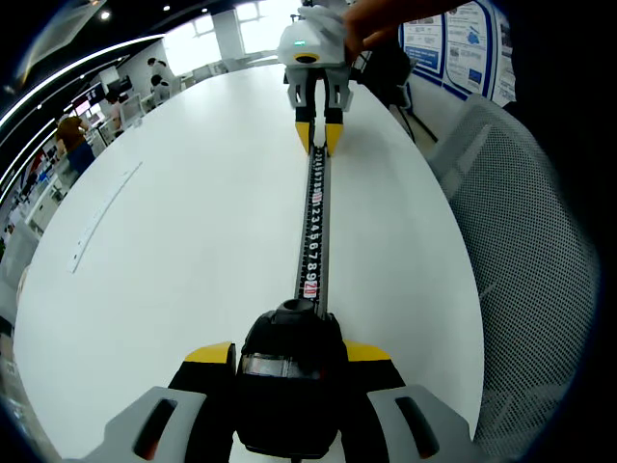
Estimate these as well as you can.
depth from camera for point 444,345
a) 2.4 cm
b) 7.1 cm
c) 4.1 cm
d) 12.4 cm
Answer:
d
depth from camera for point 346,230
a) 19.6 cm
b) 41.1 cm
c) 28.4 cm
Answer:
a
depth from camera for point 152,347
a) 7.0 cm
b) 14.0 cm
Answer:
b
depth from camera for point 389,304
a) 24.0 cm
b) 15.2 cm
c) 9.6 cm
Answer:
b
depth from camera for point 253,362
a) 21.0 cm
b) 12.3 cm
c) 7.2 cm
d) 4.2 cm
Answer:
c
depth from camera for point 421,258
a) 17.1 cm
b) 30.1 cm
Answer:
a
